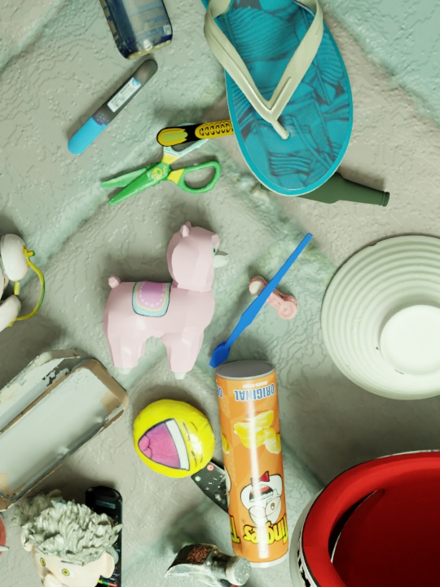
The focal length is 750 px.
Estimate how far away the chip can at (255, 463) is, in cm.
79.8
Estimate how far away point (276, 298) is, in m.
0.75
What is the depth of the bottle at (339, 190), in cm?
72.8
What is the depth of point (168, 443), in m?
0.80
